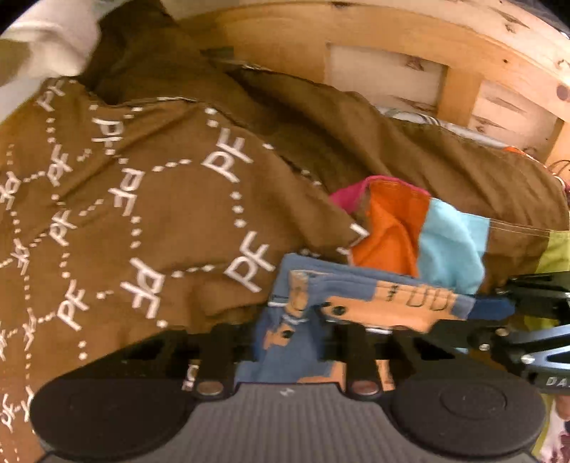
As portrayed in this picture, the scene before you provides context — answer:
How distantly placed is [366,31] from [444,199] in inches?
8.23

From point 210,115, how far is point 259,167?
0.156 ft

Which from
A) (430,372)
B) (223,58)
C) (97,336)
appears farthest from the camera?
(223,58)

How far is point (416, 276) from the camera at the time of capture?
16.2 cm

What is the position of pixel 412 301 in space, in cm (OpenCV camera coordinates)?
(7.4, 3.2, 14.6)

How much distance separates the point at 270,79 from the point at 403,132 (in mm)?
127

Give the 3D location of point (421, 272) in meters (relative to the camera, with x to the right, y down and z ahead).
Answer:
(0.089, 0.017, 0.162)

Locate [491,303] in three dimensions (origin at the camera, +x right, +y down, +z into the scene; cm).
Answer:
(13.5, 3.8, 13.7)

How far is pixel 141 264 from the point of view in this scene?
0.138m

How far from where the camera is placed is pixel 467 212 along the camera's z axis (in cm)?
15.0

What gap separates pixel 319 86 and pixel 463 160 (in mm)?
137

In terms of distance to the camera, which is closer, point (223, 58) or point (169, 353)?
point (169, 353)

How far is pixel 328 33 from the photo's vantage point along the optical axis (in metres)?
0.221

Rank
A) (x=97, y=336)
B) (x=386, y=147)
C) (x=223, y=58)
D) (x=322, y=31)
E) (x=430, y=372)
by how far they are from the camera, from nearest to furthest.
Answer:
(x=430, y=372) < (x=97, y=336) < (x=386, y=147) < (x=322, y=31) < (x=223, y=58)

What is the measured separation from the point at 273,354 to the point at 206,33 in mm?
363

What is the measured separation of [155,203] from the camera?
0.145 metres

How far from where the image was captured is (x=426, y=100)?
26.3cm

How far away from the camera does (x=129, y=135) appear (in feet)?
0.462

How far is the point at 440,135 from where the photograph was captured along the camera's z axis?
0.176 meters

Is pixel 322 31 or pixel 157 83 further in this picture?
pixel 322 31

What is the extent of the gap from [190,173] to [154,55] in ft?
0.503

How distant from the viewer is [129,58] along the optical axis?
16.2 centimetres

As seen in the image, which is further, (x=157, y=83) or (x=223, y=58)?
(x=223, y=58)
